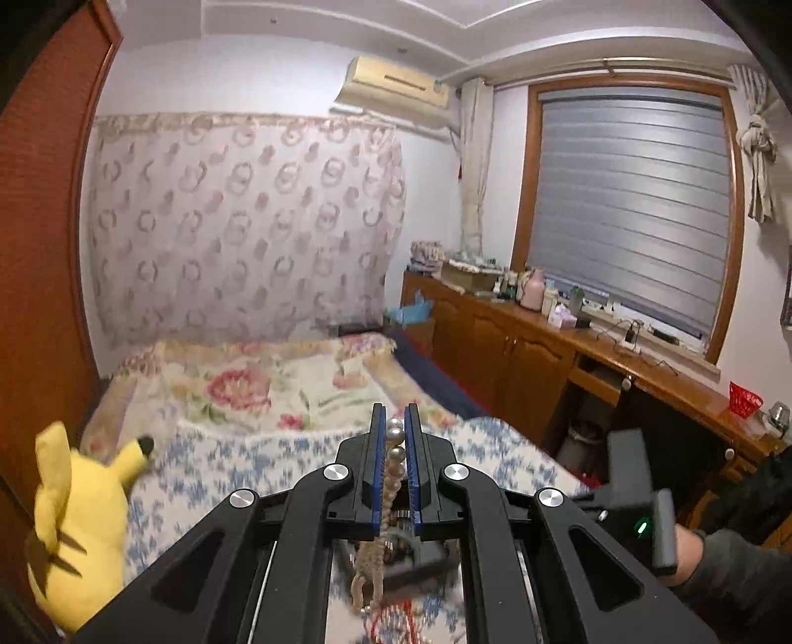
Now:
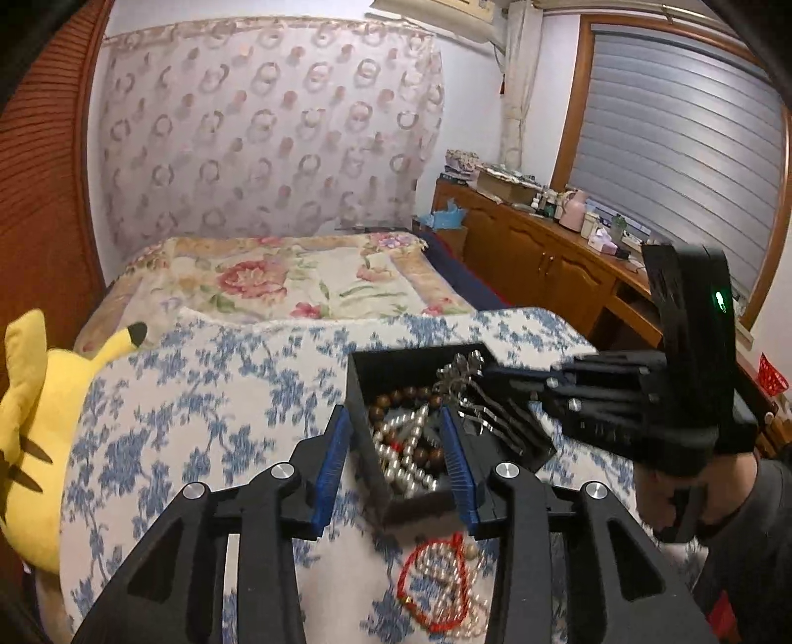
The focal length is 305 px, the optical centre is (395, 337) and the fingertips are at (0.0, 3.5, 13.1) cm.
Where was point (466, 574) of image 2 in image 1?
[414, 625]
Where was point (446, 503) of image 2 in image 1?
[402, 580]
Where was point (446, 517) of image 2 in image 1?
[400, 590]
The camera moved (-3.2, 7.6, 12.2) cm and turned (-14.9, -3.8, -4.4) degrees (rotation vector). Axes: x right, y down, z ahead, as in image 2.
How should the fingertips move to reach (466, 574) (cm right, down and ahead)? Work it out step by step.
Match in image 1: (414, 625)
Lens distortion: too large to triangulate
Depth by eye ≈ 15.1 cm
Right of the camera ≈ 4.7 cm
Down from the camera ≈ 15.5 cm
From the fingertips = (right, down, depth) - fingertips = (4.7, 15.5, 15.1) - (0.0, 3.5, 13.1) = (4.7, 12.0, 2.0) cm
Between the fingers? no
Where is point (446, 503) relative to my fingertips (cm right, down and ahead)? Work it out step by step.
Match in image 1: (402, 580)
Lens distortion: too large to triangulate
Depth by eye ≈ 18.0 cm
Right of the camera ≈ 3.4 cm
Down from the camera ≈ 11.1 cm
From the fingertips = (right, down, depth) - fingertips = (3.4, 11.1, 18.0) - (0.0, 3.5, 13.1) = (3.4, 7.6, 4.9) cm
Between the fingers? no
